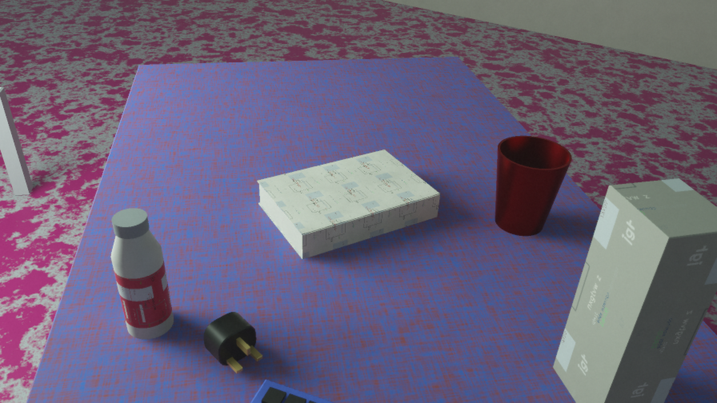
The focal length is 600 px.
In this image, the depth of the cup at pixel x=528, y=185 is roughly 71.2 cm.
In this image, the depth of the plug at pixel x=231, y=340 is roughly 55.2 cm.
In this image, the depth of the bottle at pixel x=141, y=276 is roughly 55.0 cm.
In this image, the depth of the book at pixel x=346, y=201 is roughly 74.8 cm.
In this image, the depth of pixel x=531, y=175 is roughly 70.3 cm.
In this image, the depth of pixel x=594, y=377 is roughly 51.4 cm.
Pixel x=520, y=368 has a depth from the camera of 57.9 cm.
